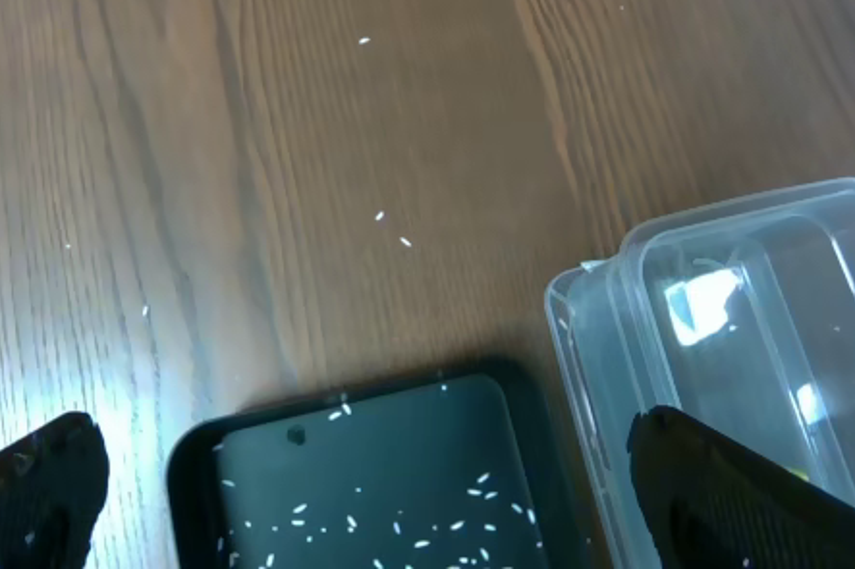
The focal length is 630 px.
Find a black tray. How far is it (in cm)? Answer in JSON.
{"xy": [319, 434], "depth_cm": 33.2}
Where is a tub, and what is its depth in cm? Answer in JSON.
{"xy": [823, 261], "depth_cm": 30.9}
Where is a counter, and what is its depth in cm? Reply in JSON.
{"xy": [224, 105], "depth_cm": 37.0}
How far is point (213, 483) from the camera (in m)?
0.32
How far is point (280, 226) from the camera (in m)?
0.36
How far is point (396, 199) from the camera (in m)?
0.36
